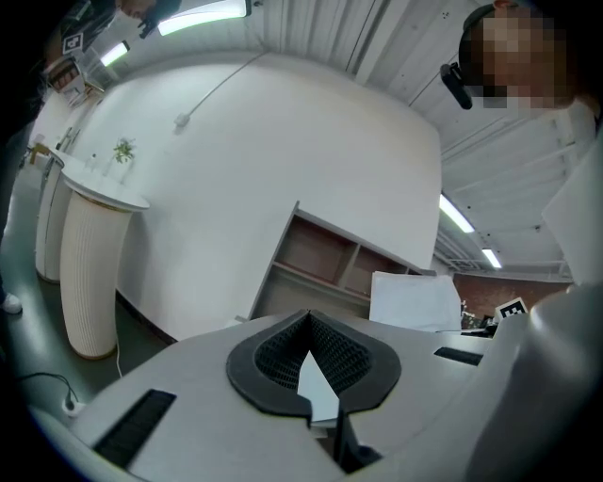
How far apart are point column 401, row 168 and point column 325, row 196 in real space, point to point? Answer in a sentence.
From point column 401, row 168 to point column 325, row 196 it is 0.627 meters.
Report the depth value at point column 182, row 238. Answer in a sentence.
The camera sees point column 182, row 238 at a depth of 0.597 meters.
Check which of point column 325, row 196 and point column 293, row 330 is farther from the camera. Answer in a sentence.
Between point column 325, row 196 and point column 293, row 330, the one lying at greater depth is point column 325, row 196.
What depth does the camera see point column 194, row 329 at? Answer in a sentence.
Seen from the camera, point column 194, row 329 lies at a depth of 0.568 meters.
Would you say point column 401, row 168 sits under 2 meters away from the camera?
yes
